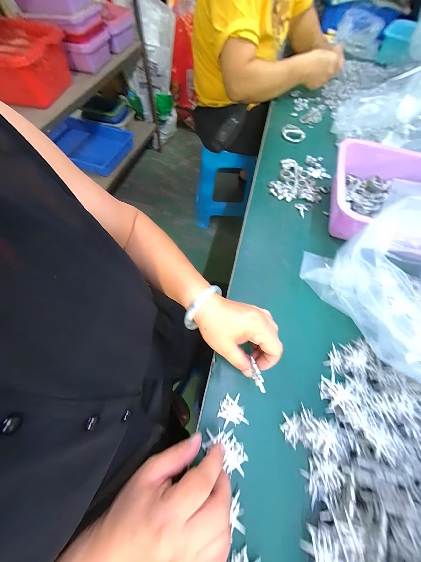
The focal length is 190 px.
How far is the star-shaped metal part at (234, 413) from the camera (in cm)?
24.2
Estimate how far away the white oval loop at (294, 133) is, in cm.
50.0
